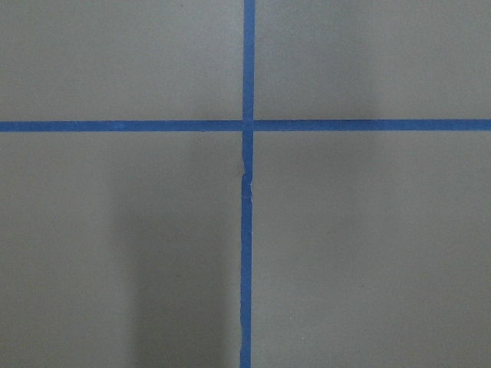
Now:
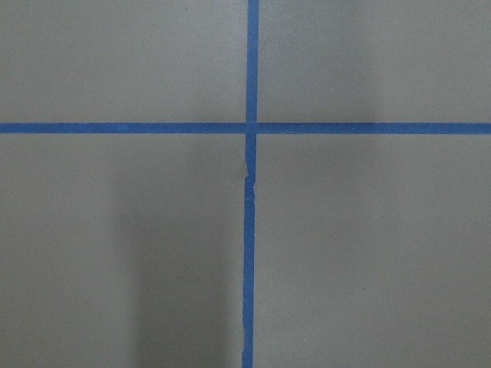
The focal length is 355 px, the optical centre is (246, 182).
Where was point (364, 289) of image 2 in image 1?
[363, 287]
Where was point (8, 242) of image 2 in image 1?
[5, 241]
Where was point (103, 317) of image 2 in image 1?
[101, 316]
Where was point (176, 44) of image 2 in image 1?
[172, 41]
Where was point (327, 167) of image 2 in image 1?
[324, 164]
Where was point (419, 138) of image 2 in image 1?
[417, 134]
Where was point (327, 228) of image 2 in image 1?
[325, 225]
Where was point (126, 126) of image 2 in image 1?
[122, 124]
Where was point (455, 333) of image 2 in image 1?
[454, 331]
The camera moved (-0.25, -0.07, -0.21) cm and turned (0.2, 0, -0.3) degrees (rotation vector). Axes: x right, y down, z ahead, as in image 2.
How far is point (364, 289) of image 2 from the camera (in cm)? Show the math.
In image 1: (363, 287)
Lens distortion: small
Without the rotation = (363, 287) rotated by (-0.2, 0, 0.3) degrees = (363, 289)
Parallax in x = 363 − 364 = -1 px, too small to triangulate
Estimated depth ≈ 32.1 cm
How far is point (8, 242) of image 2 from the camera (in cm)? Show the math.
In image 1: (5, 241)
Lens distortion: small
Without the rotation = (5, 241) rotated by (-0.2, 0, 0.3) degrees = (5, 241)
Parallax in x = 5 − 8 = -3 px, too small to triangulate
Estimated depth ≈ 34.2 cm
